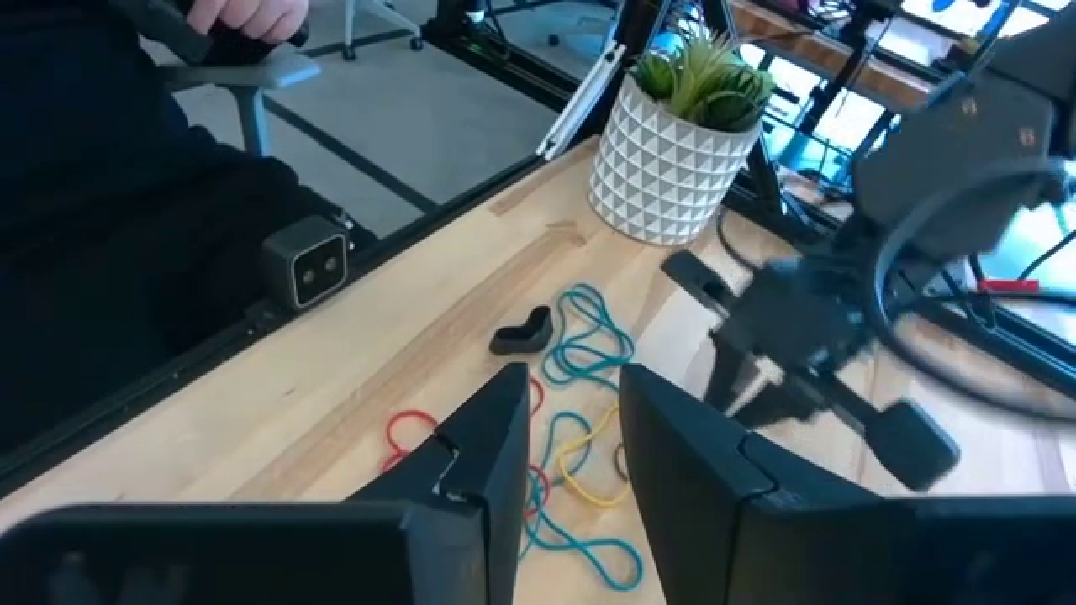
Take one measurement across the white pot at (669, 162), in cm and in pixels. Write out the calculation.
True span ≈ 12.3 cm
Edges: (600, 146), (727, 190)
Apparent span = √((727 − 600)² + (190 − 146)²) = 134 px
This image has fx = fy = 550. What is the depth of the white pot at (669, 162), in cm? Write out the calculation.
Depth = focal length × true span ÷ apparent span = 550 × 12.3 ÷ 134 = 50.5 cm
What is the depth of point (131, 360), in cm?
48.8
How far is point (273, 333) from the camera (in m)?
0.347
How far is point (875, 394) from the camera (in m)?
0.461
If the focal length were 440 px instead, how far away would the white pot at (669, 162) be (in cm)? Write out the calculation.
Depth = focal length × true span ÷ apparent span = 440 × 12.3 ÷ 134 = 40.4 cm
